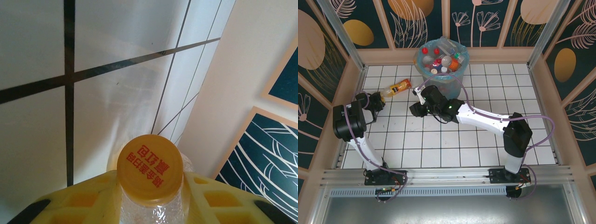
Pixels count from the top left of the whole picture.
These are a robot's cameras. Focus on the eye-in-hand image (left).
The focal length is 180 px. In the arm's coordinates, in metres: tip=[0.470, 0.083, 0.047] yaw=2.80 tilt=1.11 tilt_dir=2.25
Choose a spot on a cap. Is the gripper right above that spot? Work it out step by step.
Cap: pixel (149, 170)
Going straight down, the gripper lands at: (97, 148)
Gap right in the picture ≈ 0.002 m
Gap up in the picture ≈ 0.010 m (as if seen from straight overhead; perspective puts the point's pixel below the landing spot)
Picture right, in the arm's axes = (cos(yaw), sin(yaw)) = (cos(2.80), sin(2.80)) = (-0.942, 0.335)
Picture up, in the arm's axes = (-sin(yaw), cos(yaw)) = (-0.335, -0.942)
Move = gap right × picture right + gap up × picture up = 0.002 × (-0.942, 0.335) + 0.010 × (-0.335, -0.942) = (-0.005, -0.009) m
Target = tip + move = (0.470, 0.083) + (-0.005, -0.009) = (0.465, 0.074) m
Length of the move = √((-0.005)² + (-0.009)²) = 0.010 m
Lined up (within 0.02 m)? 0.010 < 0.02, so yes
